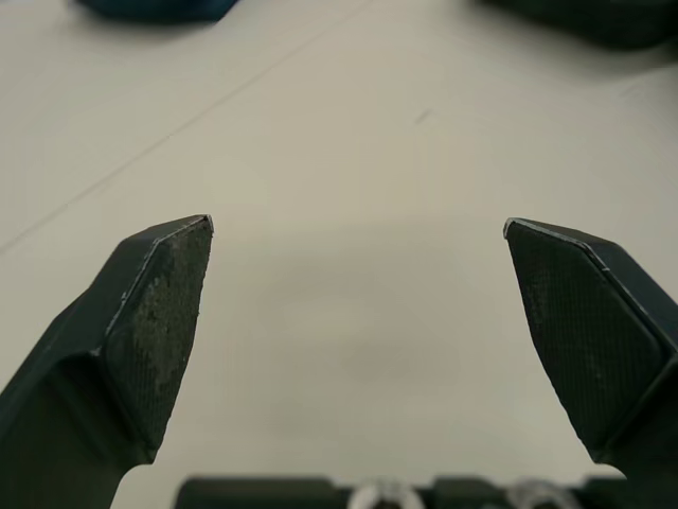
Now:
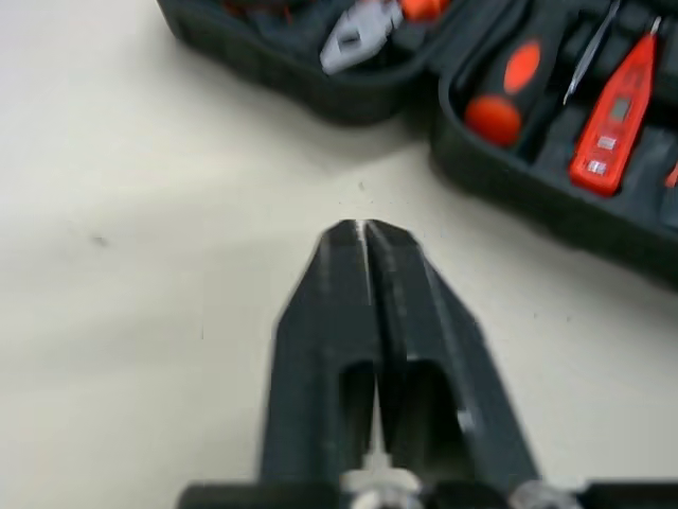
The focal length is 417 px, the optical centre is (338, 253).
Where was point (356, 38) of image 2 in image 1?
out of view
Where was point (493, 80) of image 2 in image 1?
out of view
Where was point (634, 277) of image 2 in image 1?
out of view
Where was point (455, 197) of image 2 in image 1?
out of view
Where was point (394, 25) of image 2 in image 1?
out of view
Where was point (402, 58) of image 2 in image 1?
out of view
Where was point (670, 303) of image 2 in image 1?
out of view
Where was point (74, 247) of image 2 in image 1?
[413, 140]
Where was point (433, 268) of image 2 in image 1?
on the gripper
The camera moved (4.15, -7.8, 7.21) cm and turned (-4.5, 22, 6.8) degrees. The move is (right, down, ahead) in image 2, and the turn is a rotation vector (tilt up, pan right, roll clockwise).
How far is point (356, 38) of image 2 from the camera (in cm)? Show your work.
Same point in image 1: out of view, so can't triangulate
Estimated depth ≈ 17.5 cm
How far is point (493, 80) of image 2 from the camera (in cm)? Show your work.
Same point in image 1: out of view, so can't triangulate
Estimated depth ≈ 16.2 cm
